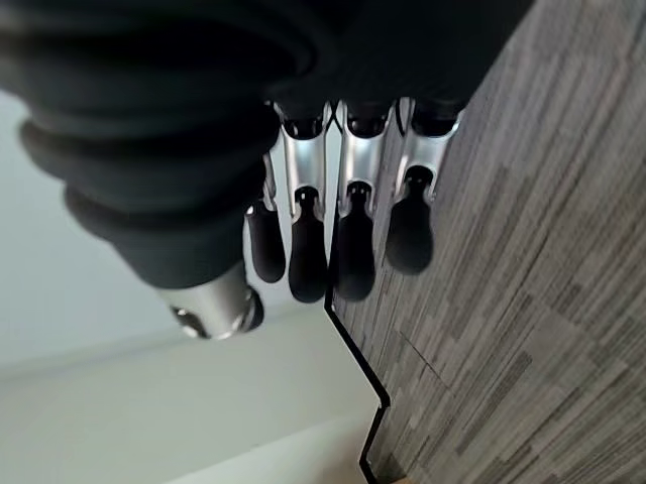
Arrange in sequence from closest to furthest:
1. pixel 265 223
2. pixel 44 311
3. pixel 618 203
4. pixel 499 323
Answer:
1. pixel 265 223
2. pixel 618 203
3. pixel 499 323
4. pixel 44 311

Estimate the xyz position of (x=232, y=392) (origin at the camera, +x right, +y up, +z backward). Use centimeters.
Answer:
(-32.5, -58.6, -138.2)

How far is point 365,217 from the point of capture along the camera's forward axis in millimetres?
120

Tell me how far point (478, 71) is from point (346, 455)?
5.920 ft

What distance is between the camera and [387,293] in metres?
1.276

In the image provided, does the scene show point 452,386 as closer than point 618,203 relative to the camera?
No

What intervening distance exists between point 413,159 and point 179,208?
7.8cm

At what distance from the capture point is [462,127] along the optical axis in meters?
0.810

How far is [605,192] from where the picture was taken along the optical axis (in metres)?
0.577

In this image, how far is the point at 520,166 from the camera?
0.705 meters

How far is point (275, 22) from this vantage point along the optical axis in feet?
0.161

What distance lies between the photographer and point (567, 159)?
0.622 metres

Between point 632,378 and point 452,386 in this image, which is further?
point 452,386

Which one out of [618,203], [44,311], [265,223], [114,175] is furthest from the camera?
[44,311]

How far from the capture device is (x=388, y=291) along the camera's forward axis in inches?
49.79

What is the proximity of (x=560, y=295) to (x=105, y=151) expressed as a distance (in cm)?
85.6

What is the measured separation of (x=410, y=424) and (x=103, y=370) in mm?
1310

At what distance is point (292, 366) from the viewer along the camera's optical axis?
4.937ft

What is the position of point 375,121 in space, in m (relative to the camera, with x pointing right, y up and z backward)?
(0.021, 0.043, -0.101)

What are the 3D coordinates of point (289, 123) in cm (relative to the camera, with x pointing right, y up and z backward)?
(-0.6, 4.3, -10.2)

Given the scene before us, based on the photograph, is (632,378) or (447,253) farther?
(447,253)

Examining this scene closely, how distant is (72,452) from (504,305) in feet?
4.917

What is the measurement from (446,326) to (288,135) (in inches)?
40.88
